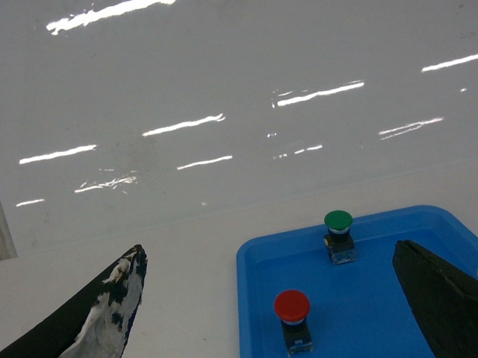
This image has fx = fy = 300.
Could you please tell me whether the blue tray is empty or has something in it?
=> It has something in it
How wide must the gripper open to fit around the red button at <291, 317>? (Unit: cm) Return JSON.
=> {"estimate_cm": 3.7}
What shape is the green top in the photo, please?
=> Round
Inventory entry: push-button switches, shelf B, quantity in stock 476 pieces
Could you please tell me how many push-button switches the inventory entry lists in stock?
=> The inventory entry lists 476 pieces in stock.
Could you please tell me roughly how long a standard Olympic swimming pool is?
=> 50 metres
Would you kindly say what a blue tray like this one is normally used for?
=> Holding or carrying small items
